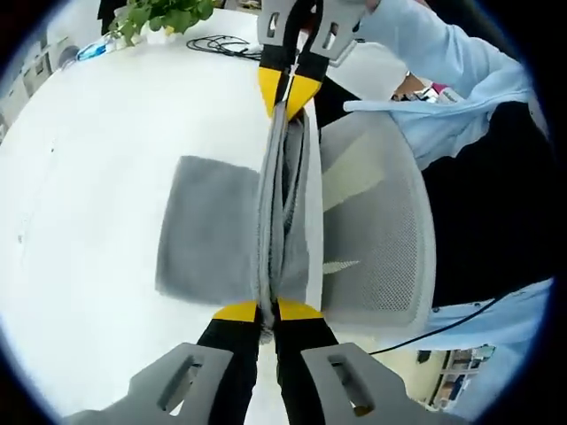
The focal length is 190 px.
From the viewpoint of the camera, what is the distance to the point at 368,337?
21.1 centimetres

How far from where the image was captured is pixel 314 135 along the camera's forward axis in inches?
15.86

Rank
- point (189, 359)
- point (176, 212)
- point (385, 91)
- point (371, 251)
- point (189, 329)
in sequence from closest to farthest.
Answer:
point (189, 359), point (189, 329), point (176, 212), point (371, 251), point (385, 91)

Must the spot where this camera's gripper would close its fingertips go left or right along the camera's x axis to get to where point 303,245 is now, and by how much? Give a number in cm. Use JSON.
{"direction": "right", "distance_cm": 4.1}

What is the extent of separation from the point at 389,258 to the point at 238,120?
14.29 inches

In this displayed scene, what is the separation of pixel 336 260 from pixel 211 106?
38.2 centimetres

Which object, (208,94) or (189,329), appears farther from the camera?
(208,94)

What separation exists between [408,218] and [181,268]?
343 mm

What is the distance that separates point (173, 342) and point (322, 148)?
45.2 centimetres

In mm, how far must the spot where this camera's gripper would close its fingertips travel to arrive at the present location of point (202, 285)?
133

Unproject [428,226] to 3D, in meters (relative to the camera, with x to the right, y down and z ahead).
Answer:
(0.235, 0.016, 0.227)

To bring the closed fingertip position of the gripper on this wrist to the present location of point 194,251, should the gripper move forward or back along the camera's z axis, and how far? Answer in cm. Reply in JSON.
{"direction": "forward", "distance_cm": 9.6}

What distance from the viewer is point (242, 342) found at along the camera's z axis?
0.214 feet

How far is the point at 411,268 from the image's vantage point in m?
0.222

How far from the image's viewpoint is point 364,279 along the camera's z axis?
10.65 inches

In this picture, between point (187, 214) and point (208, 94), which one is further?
point (208, 94)

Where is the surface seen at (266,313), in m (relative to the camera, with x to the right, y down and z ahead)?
(-0.007, 0.058, 0.102)

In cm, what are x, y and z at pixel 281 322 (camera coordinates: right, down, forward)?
(0.1, 5.2, 8.2)

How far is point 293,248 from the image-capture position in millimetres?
283

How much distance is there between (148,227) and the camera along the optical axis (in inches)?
8.22

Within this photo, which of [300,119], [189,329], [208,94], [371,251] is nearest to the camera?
[300,119]

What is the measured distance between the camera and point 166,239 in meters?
0.212

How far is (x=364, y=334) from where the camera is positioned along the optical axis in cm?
21.7

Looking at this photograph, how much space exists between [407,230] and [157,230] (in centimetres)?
37.0

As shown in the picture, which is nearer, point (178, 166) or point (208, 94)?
point (178, 166)

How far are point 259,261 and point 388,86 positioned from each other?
0.697 meters

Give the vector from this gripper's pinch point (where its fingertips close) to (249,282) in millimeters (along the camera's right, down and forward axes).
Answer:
(-36, 38, 113)
